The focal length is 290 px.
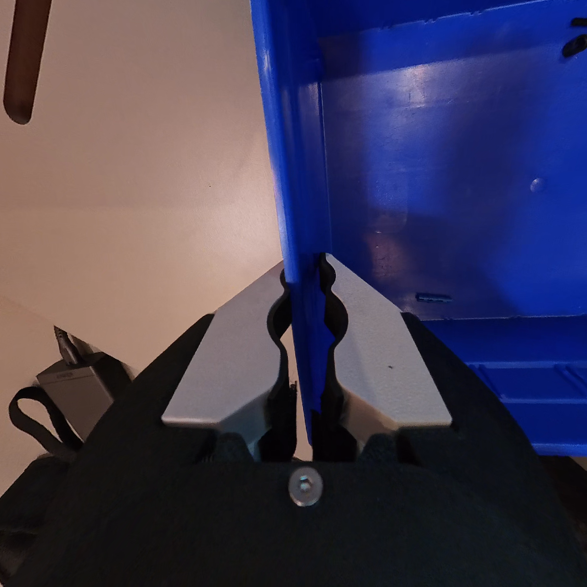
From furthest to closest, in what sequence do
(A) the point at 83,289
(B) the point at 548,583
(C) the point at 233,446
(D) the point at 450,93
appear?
(A) the point at 83,289
(D) the point at 450,93
(C) the point at 233,446
(B) the point at 548,583

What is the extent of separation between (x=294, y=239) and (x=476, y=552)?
91 mm

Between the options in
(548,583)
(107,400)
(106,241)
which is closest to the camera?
(548,583)

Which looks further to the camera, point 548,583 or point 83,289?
point 83,289

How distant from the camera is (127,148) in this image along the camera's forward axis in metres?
0.202

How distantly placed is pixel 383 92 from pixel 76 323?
307mm

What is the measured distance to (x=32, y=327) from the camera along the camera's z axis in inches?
11.60

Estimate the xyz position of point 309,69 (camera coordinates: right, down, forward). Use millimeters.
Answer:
(8, -112, 139)

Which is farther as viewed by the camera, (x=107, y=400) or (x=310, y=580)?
(x=107, y=400)

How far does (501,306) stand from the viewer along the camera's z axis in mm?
199

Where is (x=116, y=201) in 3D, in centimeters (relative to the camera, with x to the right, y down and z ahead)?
(-13.1, -6.9, 21.8)

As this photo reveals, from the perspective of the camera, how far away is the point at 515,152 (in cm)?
16.4

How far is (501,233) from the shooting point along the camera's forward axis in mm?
182

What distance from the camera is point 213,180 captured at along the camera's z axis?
201mm

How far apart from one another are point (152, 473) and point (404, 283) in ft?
0.619

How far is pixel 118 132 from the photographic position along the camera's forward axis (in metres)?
0.199

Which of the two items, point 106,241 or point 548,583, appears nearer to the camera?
point 548,583

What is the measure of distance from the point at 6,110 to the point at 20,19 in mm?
57

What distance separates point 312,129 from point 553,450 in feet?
0.615

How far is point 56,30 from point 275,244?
0.609 ft

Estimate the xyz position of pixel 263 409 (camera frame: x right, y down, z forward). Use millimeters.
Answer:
(-7, 28, 70)

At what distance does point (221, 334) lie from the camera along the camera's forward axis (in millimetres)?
88

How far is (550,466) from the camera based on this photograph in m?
0.228
